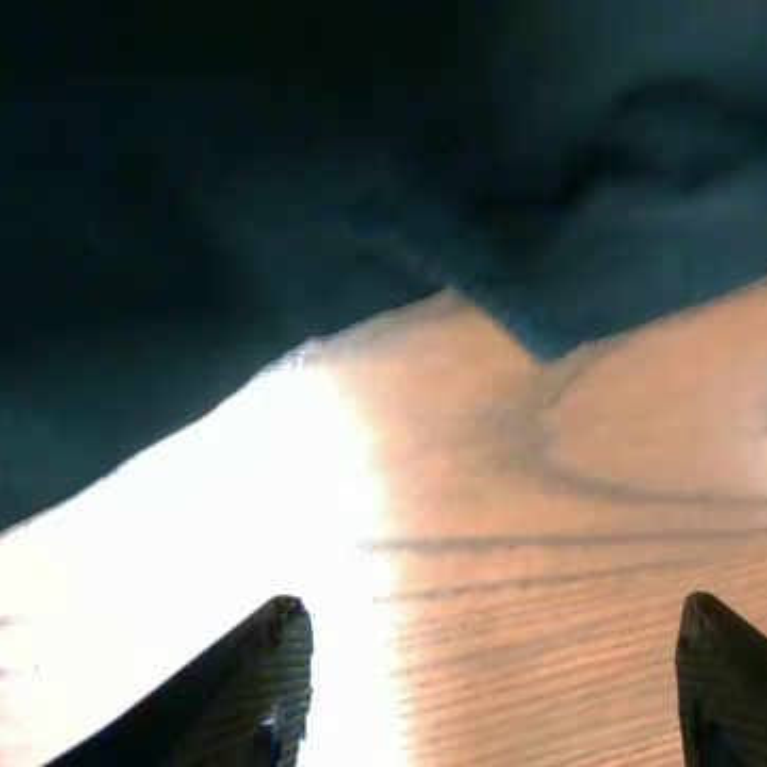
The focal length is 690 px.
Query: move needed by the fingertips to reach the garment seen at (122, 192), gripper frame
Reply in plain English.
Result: Looks like 0.065 m left, 0.048 m up and 0.058 m forward.
